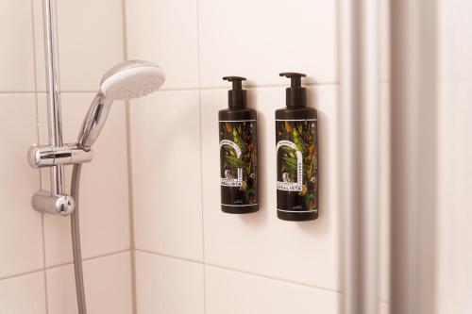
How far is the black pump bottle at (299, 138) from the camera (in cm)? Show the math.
Endpoints: (295, 72), (298, 221)
True span ≈ 23.1 cm
Span in the image = √((298 − 295)² + (221 − 72)²) = 149 px
Focal length ≈ 550 px
Depth = focal length × true span / span in the image = 550 × 23.1 / 149 = 85.3 cm
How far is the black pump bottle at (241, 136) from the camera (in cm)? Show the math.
Endpoints: (237, 76), (240, 213)
True span ≈ 23.2 cm
Span in the image = √((240 − 237)² + (213 − 76)²) = 137 px
Depth = focal length × true span / span in the image = 550 × 23.2 / 137 = 93.1 cm
